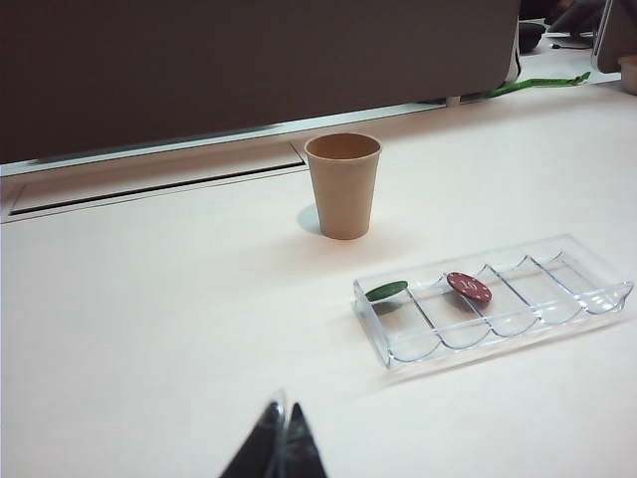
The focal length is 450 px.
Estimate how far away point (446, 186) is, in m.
0.552
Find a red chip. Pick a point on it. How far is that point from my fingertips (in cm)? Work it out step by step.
Where the fingertips would meet: pixel (282, 421), depth ≈ 9.5 cm
Red chip: pixel (468, 287), depth ≈ 37.3 cm
Ahead = object depth - fingertip depth = 37.3 - 9.5 = 27.8 cm
Right of the fingertips ≈ 12.6 cm
Down from the fingertips ≈ 0.1 cm
Total distance = √(ahead² + right² + down²) = √(27.8² + 12.6² + 0.1²) = 30.5 cm
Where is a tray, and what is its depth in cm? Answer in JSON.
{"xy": [587, 289], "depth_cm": 37.9}
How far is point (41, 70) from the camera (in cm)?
58.2
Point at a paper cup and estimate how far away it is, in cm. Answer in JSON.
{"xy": [343, 185], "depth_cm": 41.6}
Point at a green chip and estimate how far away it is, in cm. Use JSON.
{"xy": [387, 291], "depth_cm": 35.8}
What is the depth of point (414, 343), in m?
0.335
